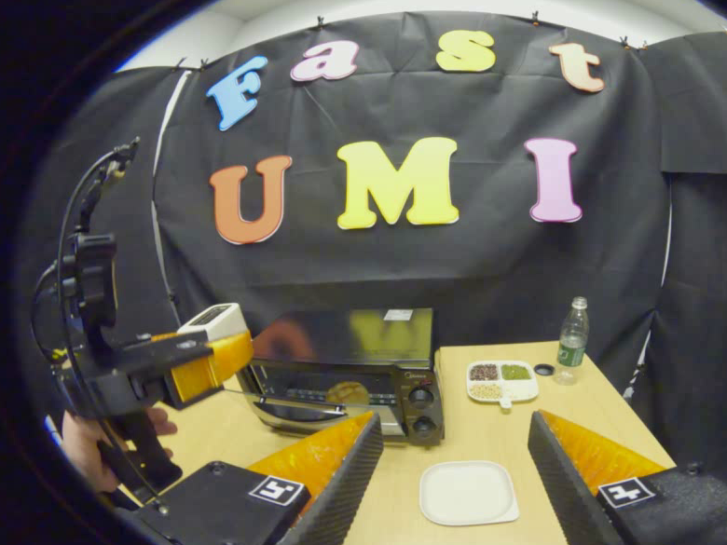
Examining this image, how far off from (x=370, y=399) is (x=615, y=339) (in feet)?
2.855

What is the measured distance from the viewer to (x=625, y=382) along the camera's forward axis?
0.738 m

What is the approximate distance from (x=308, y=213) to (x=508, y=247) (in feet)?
2.007

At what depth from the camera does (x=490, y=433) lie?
1.362 ft

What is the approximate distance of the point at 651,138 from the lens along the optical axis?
574mm

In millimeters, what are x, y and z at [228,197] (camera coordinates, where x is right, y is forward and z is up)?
(-471, 902, 288)

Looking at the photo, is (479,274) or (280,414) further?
(479,274)

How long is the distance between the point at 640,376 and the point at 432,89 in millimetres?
1400

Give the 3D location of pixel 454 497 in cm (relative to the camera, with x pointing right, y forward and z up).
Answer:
(9.9, 29.9, -36.3)

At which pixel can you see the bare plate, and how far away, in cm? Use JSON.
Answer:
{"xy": [468, 492], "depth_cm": 30.1}

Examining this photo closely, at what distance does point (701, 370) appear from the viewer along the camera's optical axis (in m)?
0.387

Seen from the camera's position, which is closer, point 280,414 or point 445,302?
point 280,414

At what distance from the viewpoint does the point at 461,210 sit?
81.8 centimetres

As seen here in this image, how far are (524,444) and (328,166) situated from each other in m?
0.943

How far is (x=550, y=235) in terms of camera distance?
748mm

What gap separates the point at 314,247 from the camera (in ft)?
3.028

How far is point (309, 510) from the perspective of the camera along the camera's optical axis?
0.205 ft

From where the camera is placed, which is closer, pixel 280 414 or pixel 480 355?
pixel 280 414
